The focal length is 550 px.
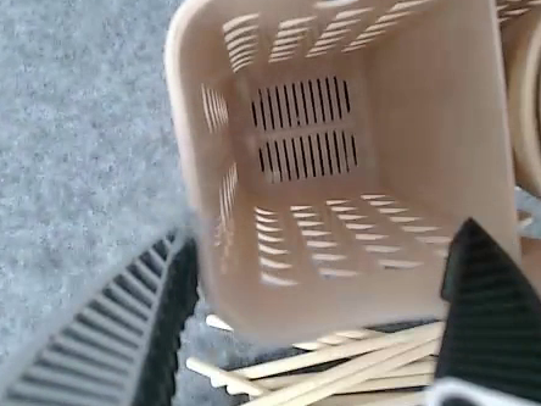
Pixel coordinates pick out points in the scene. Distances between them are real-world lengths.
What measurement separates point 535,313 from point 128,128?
0.722 feet

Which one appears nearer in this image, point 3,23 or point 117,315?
point 117,315

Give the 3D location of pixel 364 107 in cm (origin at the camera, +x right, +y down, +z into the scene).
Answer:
(4.8, -4.8, 28.0)

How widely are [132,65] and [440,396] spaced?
0.233m

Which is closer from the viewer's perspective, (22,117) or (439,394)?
(439,394)

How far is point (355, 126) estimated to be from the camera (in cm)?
28.3

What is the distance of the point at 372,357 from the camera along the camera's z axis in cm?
27.3

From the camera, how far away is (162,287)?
0.108 meters

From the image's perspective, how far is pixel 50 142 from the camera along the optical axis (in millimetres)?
272

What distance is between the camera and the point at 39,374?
0.086m

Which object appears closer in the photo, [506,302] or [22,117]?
[506,302]

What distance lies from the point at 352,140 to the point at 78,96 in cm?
14.1

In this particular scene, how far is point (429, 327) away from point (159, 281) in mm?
191

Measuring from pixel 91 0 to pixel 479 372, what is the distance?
0.805 feet

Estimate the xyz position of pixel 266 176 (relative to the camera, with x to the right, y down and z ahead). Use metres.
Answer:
(-0.002, -0.014, 0.286)

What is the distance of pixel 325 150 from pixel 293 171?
20 millimetres

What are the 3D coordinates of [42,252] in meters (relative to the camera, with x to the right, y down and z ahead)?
(-0.115, 0.025, 0.278)

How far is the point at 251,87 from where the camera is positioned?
27.4 centimetres

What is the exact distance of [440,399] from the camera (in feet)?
0.260

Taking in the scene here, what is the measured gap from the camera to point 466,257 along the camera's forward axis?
0.118m

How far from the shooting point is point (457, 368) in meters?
0.088
